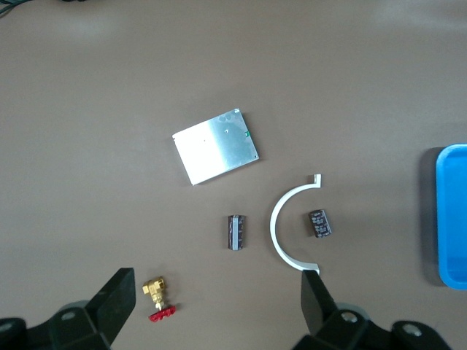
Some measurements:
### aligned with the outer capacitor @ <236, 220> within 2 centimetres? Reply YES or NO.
NO

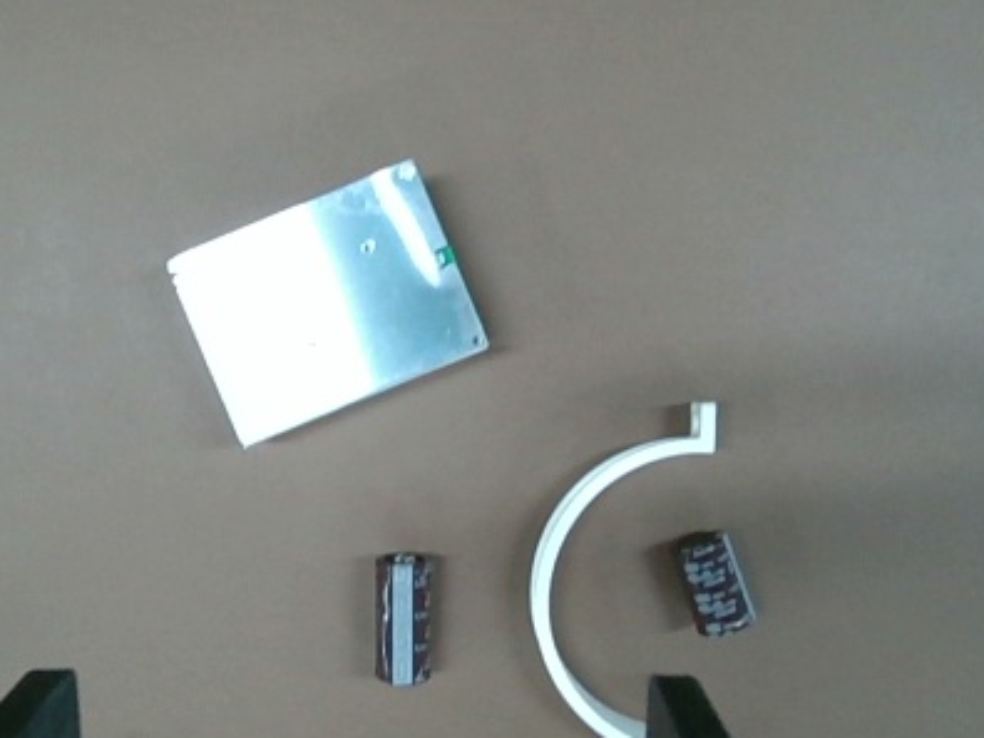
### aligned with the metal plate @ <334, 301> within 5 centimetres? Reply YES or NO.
NO

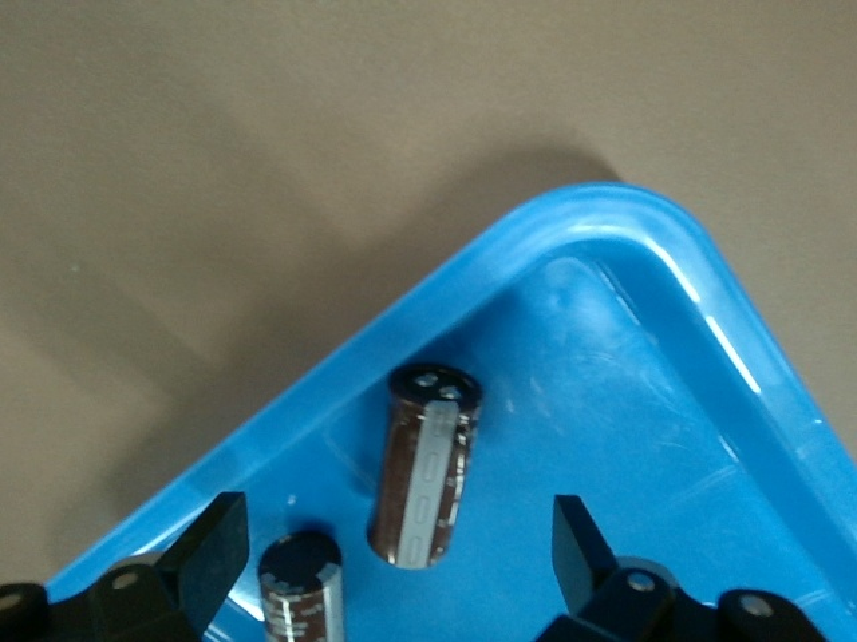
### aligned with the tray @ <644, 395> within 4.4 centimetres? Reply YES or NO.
NO

